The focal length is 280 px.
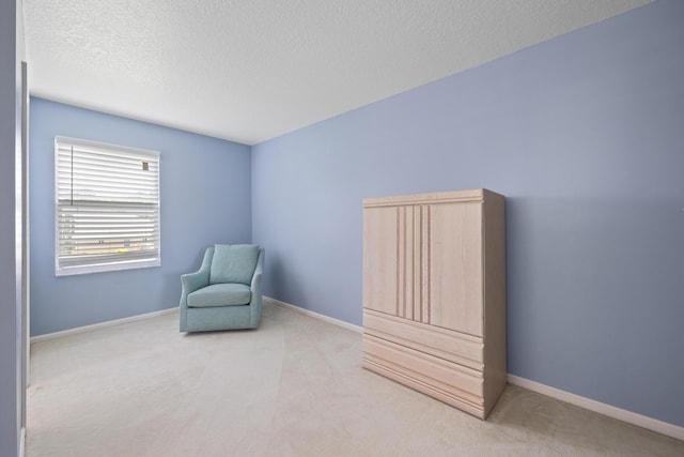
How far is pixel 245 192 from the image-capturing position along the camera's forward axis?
15.1 feet

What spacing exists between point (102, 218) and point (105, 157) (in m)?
0.73

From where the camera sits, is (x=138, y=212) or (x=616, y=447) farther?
(x=138, y=212)

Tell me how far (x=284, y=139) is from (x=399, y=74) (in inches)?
82.6

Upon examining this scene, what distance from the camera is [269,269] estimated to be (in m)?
4.41

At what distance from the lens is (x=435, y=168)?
260 cm

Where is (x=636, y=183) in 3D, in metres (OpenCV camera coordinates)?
(1.81, -0.28, 1.73)

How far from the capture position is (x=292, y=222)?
4020mm

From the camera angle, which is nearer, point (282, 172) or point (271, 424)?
point (271, 424)

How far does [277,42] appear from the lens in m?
2.04

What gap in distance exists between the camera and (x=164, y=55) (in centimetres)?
217

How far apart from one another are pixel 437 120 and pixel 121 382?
340cm

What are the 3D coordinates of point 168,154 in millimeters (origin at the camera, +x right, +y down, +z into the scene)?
(-2339, -993, 3791)

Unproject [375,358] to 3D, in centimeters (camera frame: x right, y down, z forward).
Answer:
(28, 107, 233)

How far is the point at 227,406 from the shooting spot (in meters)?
1.88

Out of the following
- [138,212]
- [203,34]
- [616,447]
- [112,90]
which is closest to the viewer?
[616,447]

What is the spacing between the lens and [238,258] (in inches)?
148

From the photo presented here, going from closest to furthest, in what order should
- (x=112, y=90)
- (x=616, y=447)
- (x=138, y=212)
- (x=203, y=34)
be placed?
(x=616, y=447) → (x=203, y=34) → (x=112, y=90) → (x=138, y=212)

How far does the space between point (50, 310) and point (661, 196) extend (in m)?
5.25

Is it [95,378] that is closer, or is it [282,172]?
[95,378]

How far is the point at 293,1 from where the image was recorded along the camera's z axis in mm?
1679

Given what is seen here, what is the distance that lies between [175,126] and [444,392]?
4.27 metres

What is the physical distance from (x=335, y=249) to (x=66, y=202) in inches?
118
